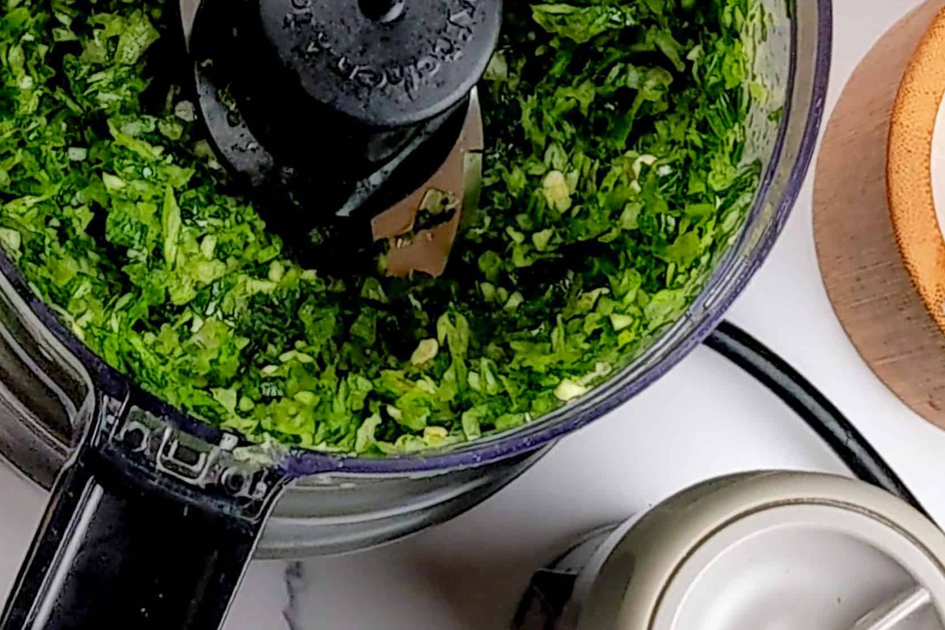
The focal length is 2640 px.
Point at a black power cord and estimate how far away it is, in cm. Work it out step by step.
Position in the image: (811, 409)
Opposite edges: (716, 326), (931, 518)
Size in pixels = √((931 − 716)² + (518 − 326)²) = 288 px
Real size ≈ 5.8 cm
Distance from the camera = focal length × real size ÷ size in pixels = 2640 × 5.8 ÷ 288 = 53.2 cm
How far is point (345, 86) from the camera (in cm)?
42.9
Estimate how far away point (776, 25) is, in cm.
46.9
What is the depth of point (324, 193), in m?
0.471
